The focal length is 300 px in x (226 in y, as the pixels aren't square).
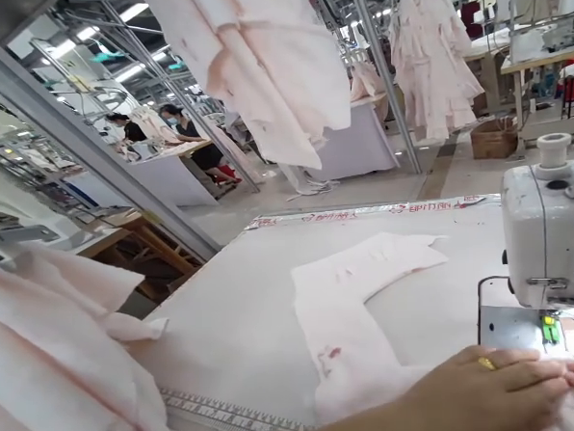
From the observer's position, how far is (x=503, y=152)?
197.4cm

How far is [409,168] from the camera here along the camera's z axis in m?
2.41

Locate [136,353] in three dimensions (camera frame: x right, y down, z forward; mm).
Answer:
(-219, 278, 518)

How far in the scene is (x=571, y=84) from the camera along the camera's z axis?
2087 mm

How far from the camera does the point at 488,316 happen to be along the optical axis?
0.28 metres

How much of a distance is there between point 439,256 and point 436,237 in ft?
0.18

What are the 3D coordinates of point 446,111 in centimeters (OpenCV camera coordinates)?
(110.4, -96.1, 190.6)

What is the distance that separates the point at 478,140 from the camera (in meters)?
1.92

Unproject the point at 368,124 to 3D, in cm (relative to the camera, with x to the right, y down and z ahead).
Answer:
(62.8, -90.7, 220.0)

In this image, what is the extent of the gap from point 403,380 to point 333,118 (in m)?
0.51

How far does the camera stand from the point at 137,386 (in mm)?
329

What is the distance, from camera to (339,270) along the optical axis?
0.45 meters

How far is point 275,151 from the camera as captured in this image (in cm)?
66.3

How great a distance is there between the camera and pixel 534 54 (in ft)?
4.50

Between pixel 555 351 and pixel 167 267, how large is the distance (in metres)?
2.04
